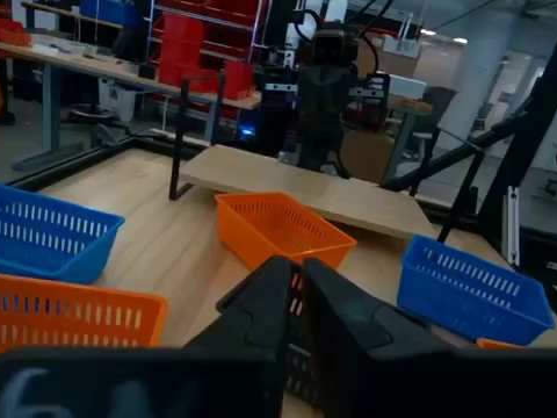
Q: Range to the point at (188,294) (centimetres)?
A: 37.6 cm, roughly.
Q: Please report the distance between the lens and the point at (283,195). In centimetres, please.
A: It's 54.1 cm away.
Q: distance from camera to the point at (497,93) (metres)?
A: Approximately 3.996 m.
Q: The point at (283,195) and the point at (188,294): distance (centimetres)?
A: ~21.9 cm
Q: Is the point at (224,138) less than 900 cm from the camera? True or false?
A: true
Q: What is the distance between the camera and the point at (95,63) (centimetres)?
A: Its depth is about 239.8 cm.
